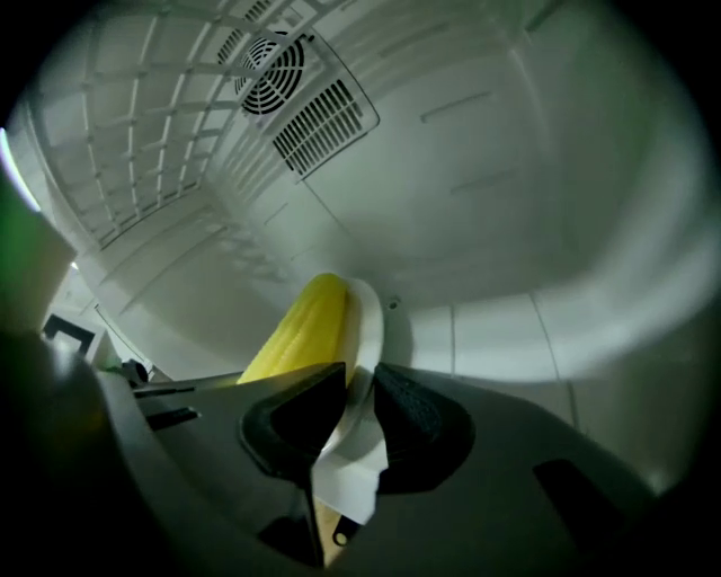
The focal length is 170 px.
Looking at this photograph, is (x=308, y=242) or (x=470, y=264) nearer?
(x=470, y=264)

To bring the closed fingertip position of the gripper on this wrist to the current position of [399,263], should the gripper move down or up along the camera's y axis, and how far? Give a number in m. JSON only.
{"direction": "up", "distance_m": 0.077}

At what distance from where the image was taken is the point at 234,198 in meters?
0.187

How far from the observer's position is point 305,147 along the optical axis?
127 mm

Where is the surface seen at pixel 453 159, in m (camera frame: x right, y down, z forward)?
(0.068, -0.093, 0.098)

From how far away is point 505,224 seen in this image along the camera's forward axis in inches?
4.25

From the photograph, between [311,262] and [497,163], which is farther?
[311,262]

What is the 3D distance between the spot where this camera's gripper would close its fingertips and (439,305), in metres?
0.093

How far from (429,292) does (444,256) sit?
37mm

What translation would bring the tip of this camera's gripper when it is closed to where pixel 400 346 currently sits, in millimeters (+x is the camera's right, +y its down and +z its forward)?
(41, -3, 29)

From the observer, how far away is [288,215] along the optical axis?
7.24 inches

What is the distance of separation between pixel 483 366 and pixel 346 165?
0.186 m

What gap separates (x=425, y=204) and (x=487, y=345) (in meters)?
0.118

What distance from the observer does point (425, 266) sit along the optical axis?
163 millimetres

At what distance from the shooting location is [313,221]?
0.180 metres

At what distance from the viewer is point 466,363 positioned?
3.80 inches

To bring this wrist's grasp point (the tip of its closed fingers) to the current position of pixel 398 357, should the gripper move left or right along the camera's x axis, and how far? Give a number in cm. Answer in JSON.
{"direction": "right", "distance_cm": 3.8}

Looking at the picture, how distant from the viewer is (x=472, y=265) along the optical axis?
137 millimetres

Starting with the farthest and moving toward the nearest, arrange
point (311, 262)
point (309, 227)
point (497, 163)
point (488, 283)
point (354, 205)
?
point (311, 262), point (309, 227), point (354, 205), point (488, 283), point (497, 163)

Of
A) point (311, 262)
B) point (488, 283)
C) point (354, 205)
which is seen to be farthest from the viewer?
point (311, 262)

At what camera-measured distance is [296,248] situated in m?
0.214

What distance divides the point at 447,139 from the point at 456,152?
0.012 metres

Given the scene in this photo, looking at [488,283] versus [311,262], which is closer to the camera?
[488,283]

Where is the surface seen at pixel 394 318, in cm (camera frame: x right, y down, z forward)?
(3.3, 3.1, 16.0)

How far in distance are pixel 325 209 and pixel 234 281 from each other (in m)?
0.161

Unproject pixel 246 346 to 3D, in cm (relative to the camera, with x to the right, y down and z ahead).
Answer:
(-15.6, 8.3, 20.0)

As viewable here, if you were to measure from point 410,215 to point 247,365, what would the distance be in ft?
0.873
